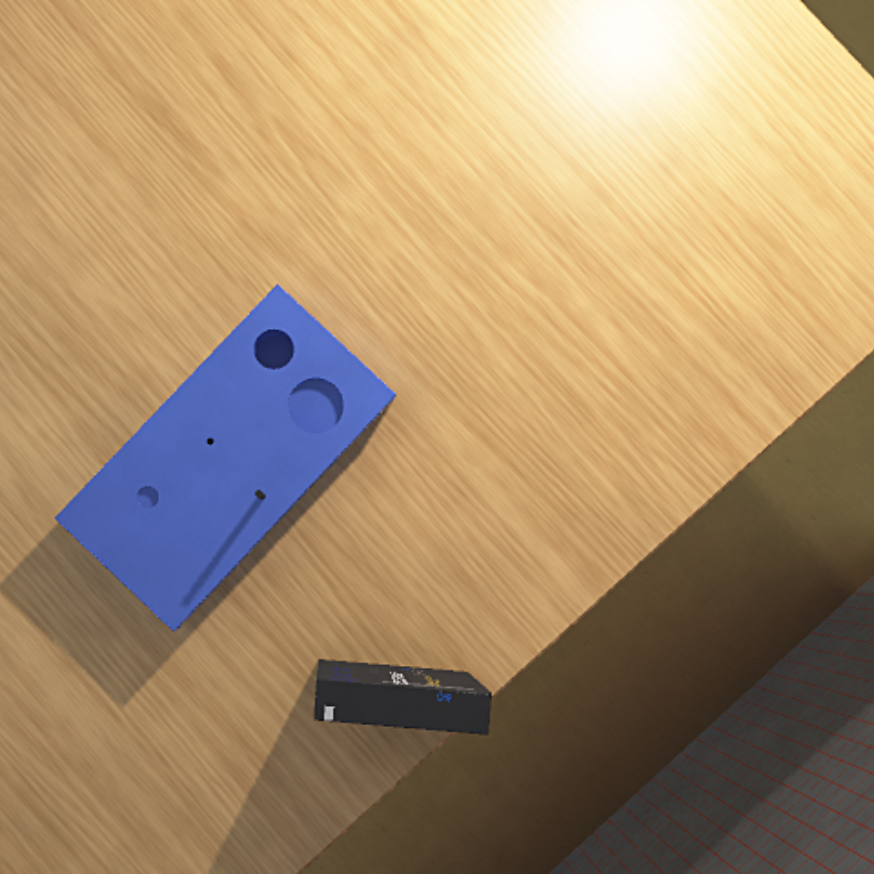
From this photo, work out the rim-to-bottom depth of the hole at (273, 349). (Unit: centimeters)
3 centimeters
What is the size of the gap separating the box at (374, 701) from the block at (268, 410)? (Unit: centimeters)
8 centimeters
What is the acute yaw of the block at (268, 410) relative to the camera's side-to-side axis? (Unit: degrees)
47°
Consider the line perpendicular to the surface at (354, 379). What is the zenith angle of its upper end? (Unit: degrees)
0°
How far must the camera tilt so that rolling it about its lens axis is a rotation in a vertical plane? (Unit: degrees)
84°
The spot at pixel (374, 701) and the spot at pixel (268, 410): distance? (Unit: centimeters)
21 centimeters
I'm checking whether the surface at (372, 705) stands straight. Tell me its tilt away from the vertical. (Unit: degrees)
90°
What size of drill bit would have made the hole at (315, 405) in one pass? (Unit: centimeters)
4 centimeters
